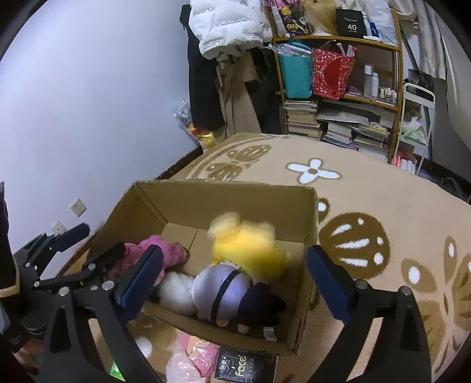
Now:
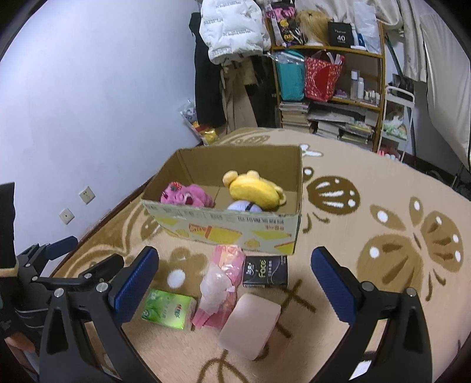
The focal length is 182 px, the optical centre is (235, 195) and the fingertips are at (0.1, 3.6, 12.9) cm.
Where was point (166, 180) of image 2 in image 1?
[120, 229]
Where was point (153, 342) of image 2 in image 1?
out of view
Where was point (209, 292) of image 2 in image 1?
[174, 381]
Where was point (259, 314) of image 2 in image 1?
out of view
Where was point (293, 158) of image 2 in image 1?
[302, 204]
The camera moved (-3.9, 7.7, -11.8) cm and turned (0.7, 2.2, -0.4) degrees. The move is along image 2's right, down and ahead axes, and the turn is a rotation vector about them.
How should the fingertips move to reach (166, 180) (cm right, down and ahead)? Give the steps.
In image 1: (120, 229)
Lens distortion: too large to triangulate
Estimated depth ≈ 32.9 cm
Right of the camera ≈ -13.1 cm
Down from the camera ≈ -3.0 cm
From the fingertips = (right, down, depth) − fingertips = (-13.1, -3.0, 32.9) − (0.1, 3.6, 12.9) = (-13.2, -6.6, 20.0) cm
Would the fingertips close on that exact spot? no
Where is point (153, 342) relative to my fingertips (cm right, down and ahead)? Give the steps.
In image 1: out of view, so can't triangulate
Estimated depth ≈ 18.9 cm
Right of the camera ≈ -12.5 cm
Down from the camera ≈ 22.4 cm
From the fingertips = (right, down, depth) − fingertips = (-12.5, 22.4, 18.9) − (0.1, 3.6, 12.9) = (-12.6, 18.8, 6.0) cm
Would the fingertips close on that exact spot? no
